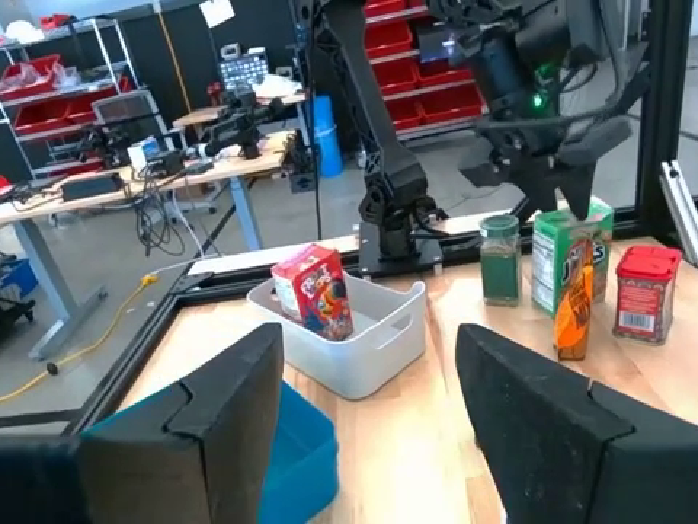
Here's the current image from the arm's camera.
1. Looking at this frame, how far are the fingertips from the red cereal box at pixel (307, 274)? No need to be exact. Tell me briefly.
roughly 42 cm
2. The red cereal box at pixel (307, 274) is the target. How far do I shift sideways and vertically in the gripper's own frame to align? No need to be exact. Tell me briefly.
Go 4 cm to the left and 13 cm down.
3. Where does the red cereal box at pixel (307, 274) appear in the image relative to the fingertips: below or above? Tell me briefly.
In the image, the red cereal box at pixel (307, 274) is above the fingertips.
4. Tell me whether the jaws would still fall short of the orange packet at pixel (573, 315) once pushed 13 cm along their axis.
yes
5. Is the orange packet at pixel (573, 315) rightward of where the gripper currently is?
yes
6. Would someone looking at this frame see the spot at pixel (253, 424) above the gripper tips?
No.
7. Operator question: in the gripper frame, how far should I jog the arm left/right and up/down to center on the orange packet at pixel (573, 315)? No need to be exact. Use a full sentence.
It's 23 cm to the right and 14 cm down in the gripper's frame.
